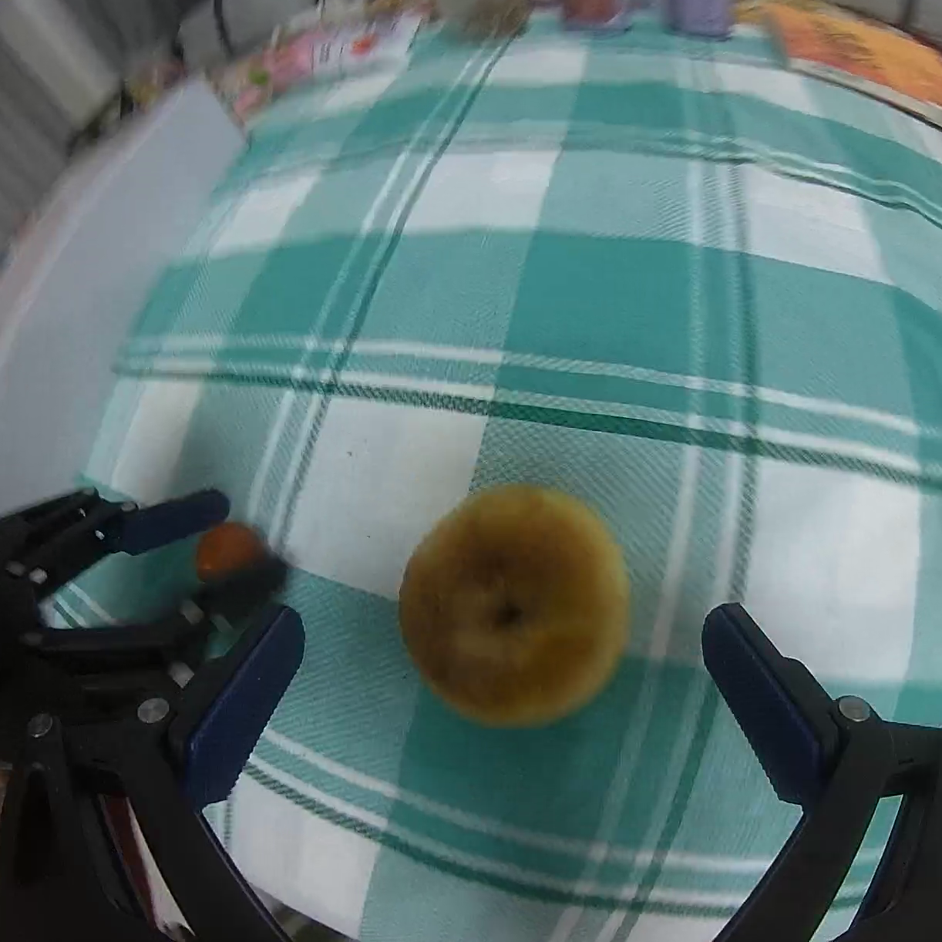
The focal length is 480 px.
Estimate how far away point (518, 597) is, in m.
0.108
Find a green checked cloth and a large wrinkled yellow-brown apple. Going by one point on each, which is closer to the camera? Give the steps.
Green checked cloth: at (696, 289), depth ≈ 17.9 cm
Large wrinkled yellow-brown apple: at (516, 588), depth ≈ 10.9 cm
Depths: 10.9 < 17.9
Closer to the camera: large wrinkled yellow-brown apple
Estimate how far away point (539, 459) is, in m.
0.170
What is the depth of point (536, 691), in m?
0.103
